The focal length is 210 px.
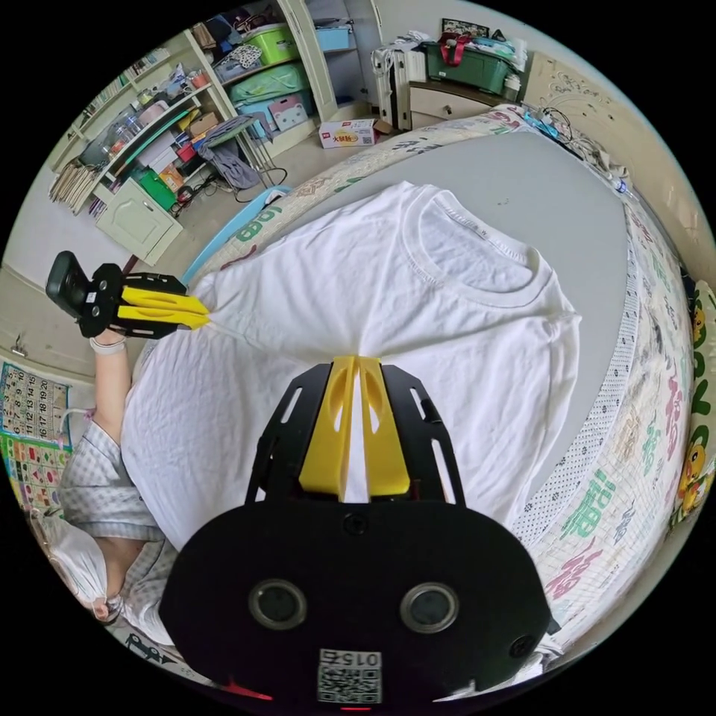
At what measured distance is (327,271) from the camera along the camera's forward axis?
304mm

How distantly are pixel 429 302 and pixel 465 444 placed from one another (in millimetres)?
189

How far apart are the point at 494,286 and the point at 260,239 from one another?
1.372 feet

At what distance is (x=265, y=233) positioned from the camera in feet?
1.139

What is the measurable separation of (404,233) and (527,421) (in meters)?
0.329

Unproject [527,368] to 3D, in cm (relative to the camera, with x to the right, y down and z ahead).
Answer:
(22.6, 0.8, 22.3)

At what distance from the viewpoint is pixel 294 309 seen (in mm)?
298

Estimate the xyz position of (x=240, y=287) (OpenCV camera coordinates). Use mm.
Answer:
(-202, -132, 323)

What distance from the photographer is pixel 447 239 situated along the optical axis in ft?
0.928

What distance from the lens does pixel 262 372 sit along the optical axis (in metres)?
0.283

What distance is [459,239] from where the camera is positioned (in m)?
0.280

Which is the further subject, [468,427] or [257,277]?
[257,277]

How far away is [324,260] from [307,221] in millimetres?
111

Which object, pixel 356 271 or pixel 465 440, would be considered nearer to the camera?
pixel 465 440

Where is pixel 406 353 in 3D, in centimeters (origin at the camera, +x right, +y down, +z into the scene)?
(6.1, -1.2, 25.2)

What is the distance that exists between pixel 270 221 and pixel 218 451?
1.439 feet

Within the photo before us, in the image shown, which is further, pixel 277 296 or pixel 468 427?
pixel 277 296

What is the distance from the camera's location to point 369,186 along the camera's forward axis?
334 millimetres

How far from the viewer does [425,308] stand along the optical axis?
0.266 metres

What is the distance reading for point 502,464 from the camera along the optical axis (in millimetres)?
211

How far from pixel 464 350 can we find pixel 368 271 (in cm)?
17.4
